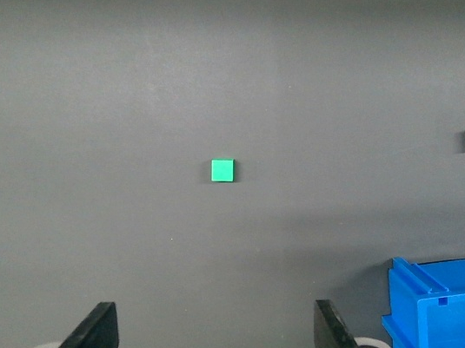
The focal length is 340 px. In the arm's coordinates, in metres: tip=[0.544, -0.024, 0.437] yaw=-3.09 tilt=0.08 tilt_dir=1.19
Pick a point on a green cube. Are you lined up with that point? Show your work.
Green cube: pixel (222, 167)
Where the gripper would land: (240, 192)
Offset right in the picture ≈ -0.028 m
Offset up in the picture ≈ 0.047 m
Picture right, in the arm's axes = (cos(yaw), sin(yaw)) = (cos(-3.09), sin(-3.09)) = (-0.999, -0.052)
Picture up, in the arm's axes = (-sin(yaw), cos(yaw)) = (0.052, -0.999)
Move = offset right × picture right + offset up × picture up = -0.028 × (-0.999, -0.052) + 0.047 × (0.052, -0.999) = (0.030, -0.045) m
Target = tip + move = (0.544, -0.024) + (0.030, -0.045) = (0.574, -0.069) m
Length of the move = √(0.030² + (-0.045)²) = 0.054 m
Lined up (within 0.02 m)? 0.054 ≥ 0.02, so no
